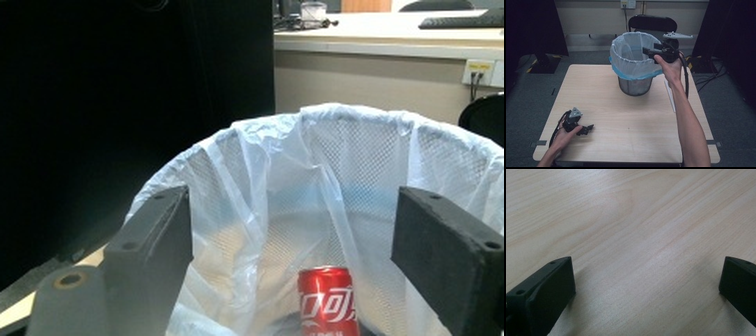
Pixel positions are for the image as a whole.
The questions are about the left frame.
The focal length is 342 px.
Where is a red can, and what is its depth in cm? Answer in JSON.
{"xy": [330, 310], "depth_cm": 33.4}
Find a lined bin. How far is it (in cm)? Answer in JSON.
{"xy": [276, 156], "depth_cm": 29.6}
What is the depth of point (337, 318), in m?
0.331
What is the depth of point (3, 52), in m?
0.816
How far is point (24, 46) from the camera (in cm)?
83.7
